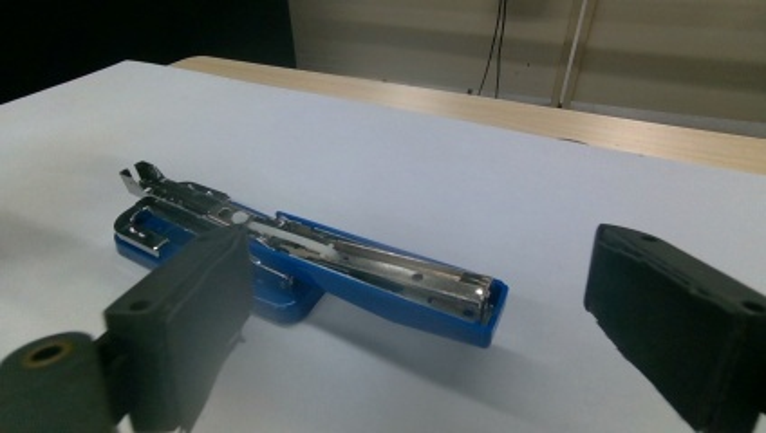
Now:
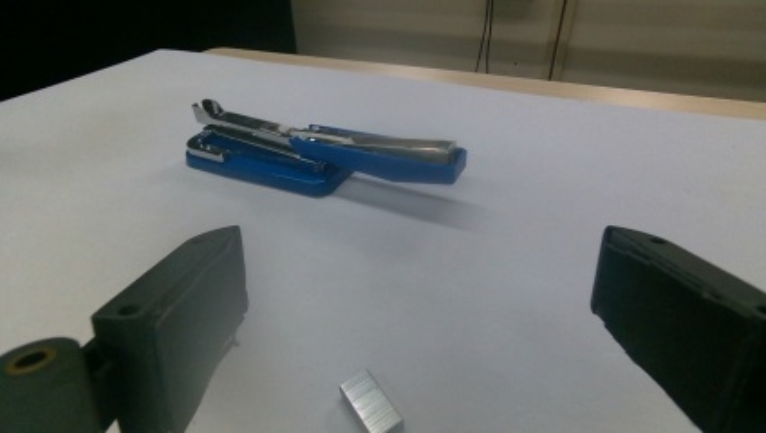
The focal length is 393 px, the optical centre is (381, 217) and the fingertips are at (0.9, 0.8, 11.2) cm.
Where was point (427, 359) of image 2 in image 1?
out of view
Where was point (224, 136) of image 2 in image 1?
[162, 218]
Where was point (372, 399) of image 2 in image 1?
out of view
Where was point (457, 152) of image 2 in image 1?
[495, 292]
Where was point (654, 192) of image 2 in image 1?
out of view
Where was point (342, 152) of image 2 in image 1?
[321, 272]
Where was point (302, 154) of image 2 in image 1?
[264, 261]
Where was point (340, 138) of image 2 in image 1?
[317, 244]
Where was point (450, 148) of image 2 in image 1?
[486, 290]
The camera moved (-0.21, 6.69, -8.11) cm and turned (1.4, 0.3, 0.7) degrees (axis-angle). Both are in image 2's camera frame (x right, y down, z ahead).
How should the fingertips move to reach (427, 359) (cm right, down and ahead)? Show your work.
Match in image 1: out of view, so can't triangulate
Depth ~ 16.2 cm
Right of the camera = (x - centre x) * depth / focal length = (427 - 381) * 16.2 / 393 = 1.9 cm
Down from the camera = (y - centre y) * depth / focal length = (359 - 217) * 16.2 / 393 = 5.9 cm
Offset = (right, down, depth) - fingertips = (1.9, 5.9, 16.2) - (0.9, 0.8, 11.2) = (1.0, 5.1, 5.0) cm
Between the fingers? no
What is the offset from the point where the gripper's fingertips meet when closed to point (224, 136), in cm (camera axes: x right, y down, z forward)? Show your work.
Match in image 1: (162, 218)
Lens distortion: small
Without the rotation = (162, 218) rotated by (-1.4, -0.3, -0.7) degrees = (159, 230)
Shift in y = 230 - 136 = 94 px
Pixels from centre = 230 - 217 = 13 px
Depth = (focal length * move down - pixels from centre * move ahead) / shift = (393 * 6.69 - 13 * (-8.11)) / 94 = (2629.17 - (-105.43)) / 94 = 2734.6 / 94 = 29.1 cm
Right of the camera = (x - centre x) * depth / focal length = (224 - 381) * 29.1 / 393 = -11.6 cm
Down from the camera = (y - centre y) * depth / focal length = (136 - 217) * 29.1 / 393 = -6.0 cm
Offset = (right, down, depth) - fingertips = (-11.6, -6.0, 29.1) - (0.9, 0.8, 11.2) = (-12.5, -6.8, 17.9) cm
Between the fingers? no
